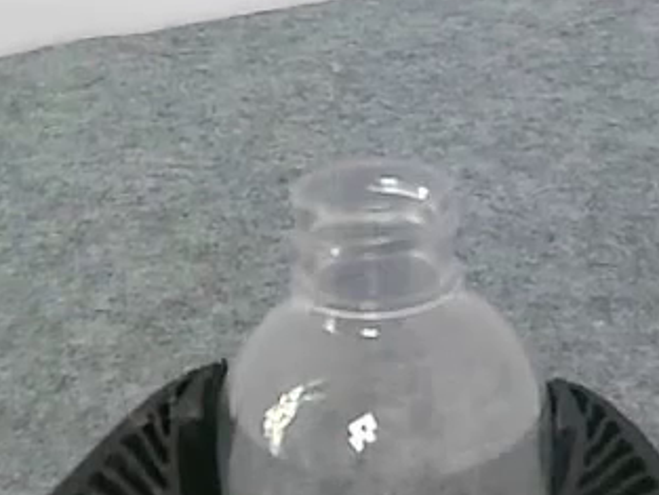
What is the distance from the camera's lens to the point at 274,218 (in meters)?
0.351

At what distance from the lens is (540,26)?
44.1 centimetres

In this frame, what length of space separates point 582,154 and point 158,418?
0.281m

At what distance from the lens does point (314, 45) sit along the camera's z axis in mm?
438

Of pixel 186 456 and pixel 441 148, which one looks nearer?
pixel 186 456

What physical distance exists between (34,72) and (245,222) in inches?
5.80

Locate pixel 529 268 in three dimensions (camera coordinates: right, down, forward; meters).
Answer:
(0.069, 0.007, 0.323)

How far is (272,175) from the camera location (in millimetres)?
369

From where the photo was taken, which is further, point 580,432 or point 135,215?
point 135,215

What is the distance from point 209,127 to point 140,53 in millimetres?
70

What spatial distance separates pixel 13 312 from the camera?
32.6 centimetres

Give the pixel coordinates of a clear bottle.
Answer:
(373, 373)

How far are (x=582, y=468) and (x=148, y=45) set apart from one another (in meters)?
0.376

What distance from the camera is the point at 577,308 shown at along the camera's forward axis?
30.8 cm

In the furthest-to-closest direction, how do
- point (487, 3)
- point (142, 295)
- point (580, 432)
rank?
1. point (487, 3)
2. point (142, 295)
3. point (580, 432)

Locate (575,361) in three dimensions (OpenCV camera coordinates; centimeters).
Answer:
(7.7, 3.6, 29.2)

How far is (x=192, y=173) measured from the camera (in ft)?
1.224

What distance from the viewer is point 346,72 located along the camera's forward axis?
41.9 centimetres
